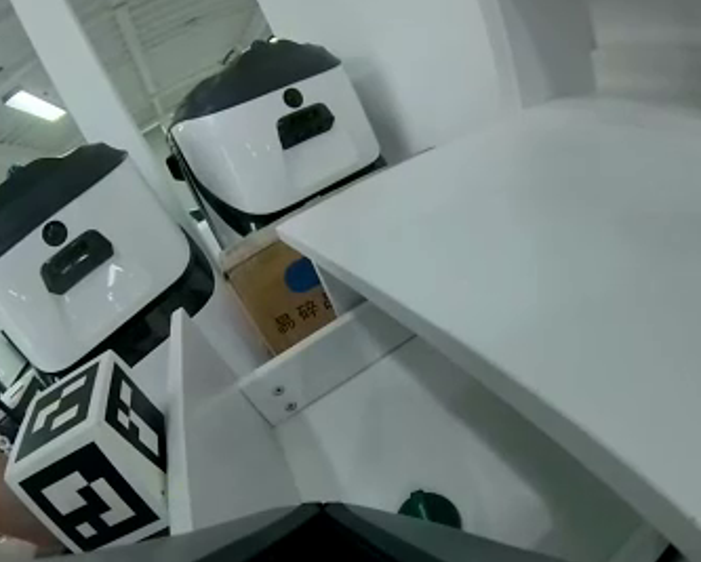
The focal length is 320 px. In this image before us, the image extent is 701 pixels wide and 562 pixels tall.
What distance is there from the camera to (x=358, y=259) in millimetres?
190

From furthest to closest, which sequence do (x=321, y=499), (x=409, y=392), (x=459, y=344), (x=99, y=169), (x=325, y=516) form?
1. (x=99, y=169)
2. (x=409, y=392)
3. (x=321, y=499)
4. (x=459, y=344)
5. (x=325, y=516)

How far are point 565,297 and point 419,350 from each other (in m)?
0.276

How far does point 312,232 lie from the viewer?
26.4 centimetres

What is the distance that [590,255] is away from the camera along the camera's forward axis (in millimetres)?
127

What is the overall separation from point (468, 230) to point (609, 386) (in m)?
0.119

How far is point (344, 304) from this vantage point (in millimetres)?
363

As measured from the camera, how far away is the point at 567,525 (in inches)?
6.49

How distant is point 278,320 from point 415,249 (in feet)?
1.616

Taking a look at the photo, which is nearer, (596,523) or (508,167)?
(596,523)

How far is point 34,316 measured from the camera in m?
0.505

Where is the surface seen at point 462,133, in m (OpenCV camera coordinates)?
(0.290, -0.392, 0.814)

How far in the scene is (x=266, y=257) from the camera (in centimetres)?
58.3

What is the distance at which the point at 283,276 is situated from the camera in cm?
60.4

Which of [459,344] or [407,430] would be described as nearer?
[459,344]

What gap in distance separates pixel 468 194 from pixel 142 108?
216.10 inches

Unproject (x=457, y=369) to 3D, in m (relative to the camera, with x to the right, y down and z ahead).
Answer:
(0.119, 0.093, 0.330)

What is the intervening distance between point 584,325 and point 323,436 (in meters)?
0.289

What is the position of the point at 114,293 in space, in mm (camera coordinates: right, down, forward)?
(-526, 7, 616)

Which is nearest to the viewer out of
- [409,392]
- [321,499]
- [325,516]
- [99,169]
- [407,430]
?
[325,516]

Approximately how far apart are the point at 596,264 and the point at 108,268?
0.808m

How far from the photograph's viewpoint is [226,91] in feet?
2.390

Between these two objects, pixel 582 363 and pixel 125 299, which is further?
pixel 125 299
